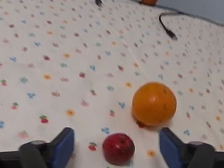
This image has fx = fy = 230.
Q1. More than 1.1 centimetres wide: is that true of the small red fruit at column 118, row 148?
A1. Yes

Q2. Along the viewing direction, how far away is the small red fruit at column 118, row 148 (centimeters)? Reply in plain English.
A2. 16.6 centimetres, roughly.

